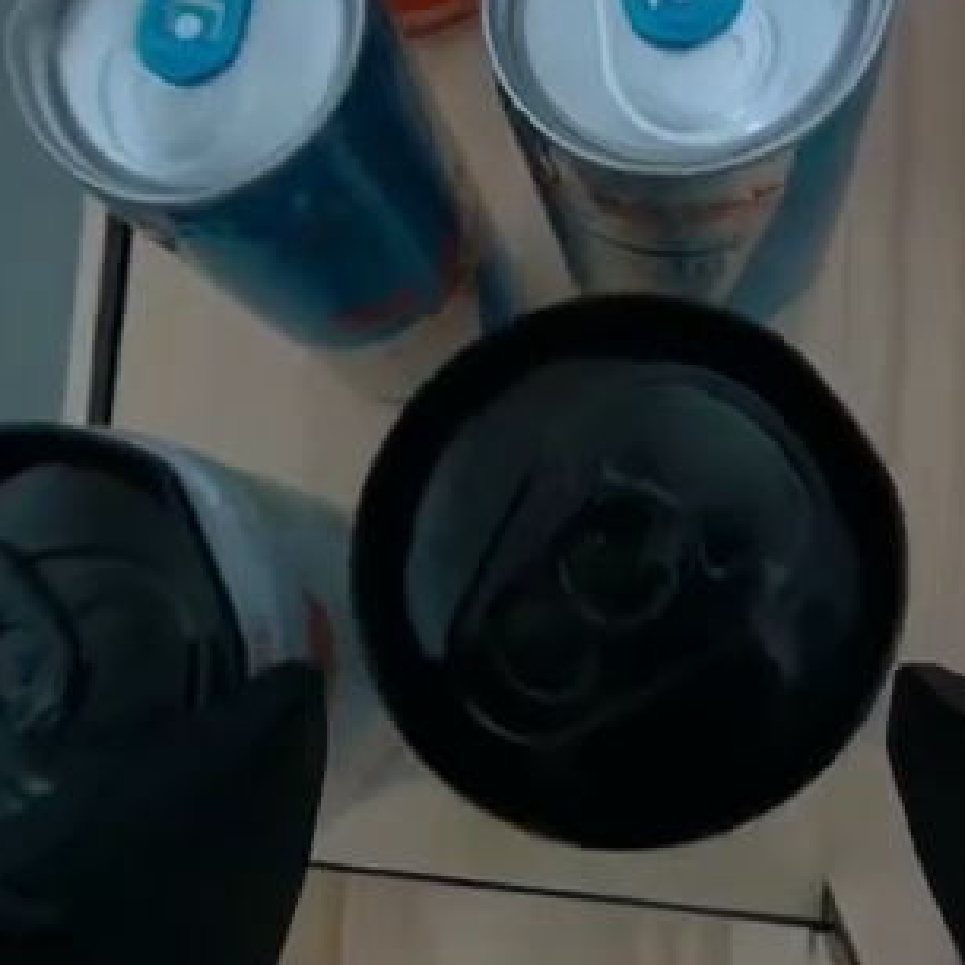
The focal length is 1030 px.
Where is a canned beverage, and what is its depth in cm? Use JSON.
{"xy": [217, 87], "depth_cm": 13.6}
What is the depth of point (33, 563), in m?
0.110
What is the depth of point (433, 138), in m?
0.168
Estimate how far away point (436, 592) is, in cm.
11.4
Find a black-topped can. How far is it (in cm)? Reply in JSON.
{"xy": [633, 515], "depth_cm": 11.0}
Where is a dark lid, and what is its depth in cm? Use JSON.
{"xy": [17, 630], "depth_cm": 10.8}
